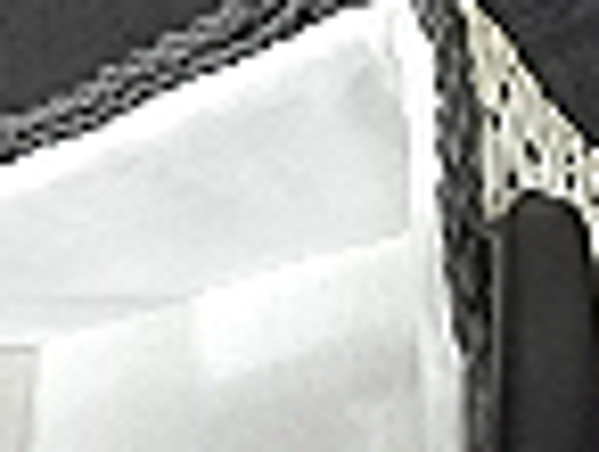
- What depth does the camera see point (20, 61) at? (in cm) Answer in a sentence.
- Point (20, 61) has a depth from the camera of 88.0 cm.
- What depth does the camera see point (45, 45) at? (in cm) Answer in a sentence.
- Point (45, 45) has a depth from the camera of 85.3 cm.
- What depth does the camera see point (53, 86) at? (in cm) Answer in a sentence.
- Point (53, 86) has a depth from the camera of 83.7 cm.
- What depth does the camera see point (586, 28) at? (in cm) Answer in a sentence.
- Point (586, 28) has a depth from the camera of 48.6 cm.
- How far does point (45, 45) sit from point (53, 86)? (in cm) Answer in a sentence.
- Taking depth into account, point (53, 86) and point (45, 45) are 5.5 cm apart.
